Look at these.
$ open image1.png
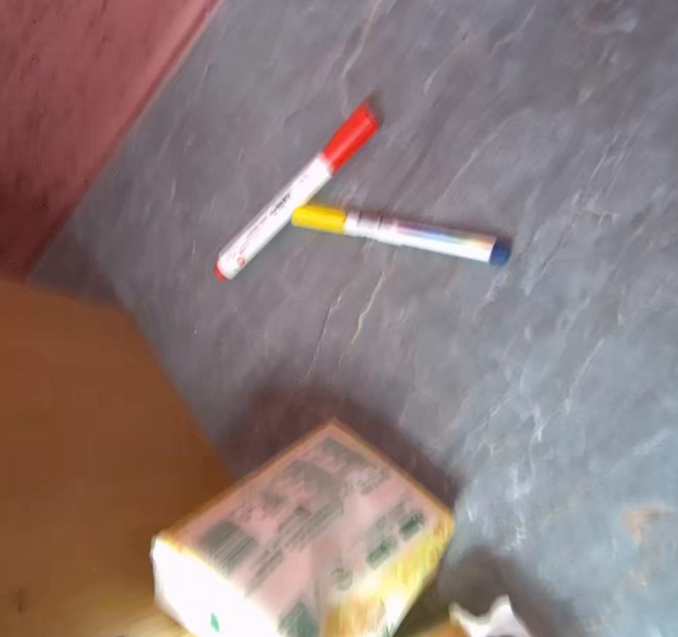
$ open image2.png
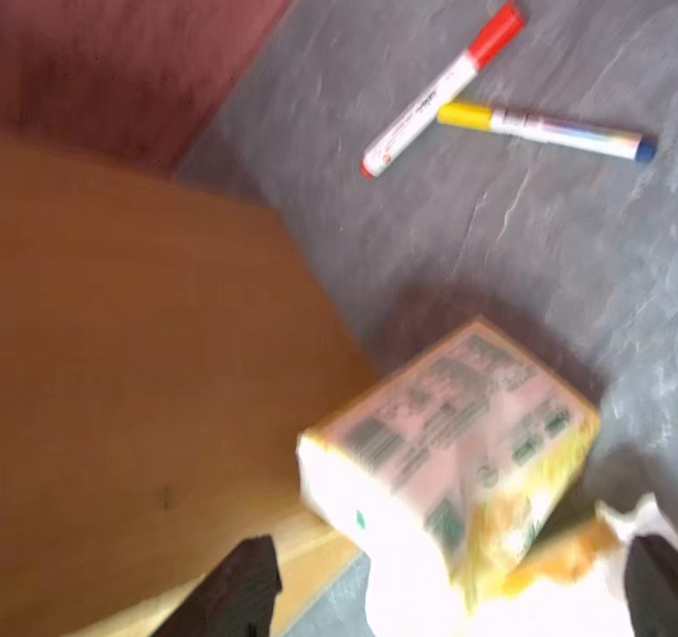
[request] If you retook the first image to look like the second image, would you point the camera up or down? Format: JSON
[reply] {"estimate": "down"}
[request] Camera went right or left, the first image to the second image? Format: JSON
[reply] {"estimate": "left"}
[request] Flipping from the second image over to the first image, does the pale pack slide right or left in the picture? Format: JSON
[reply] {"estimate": "left"}
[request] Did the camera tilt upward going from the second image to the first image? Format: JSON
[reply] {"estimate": "yes"}
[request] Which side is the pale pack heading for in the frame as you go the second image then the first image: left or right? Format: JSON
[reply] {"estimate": "left"}
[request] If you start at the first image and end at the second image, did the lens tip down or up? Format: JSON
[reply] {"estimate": "down"}
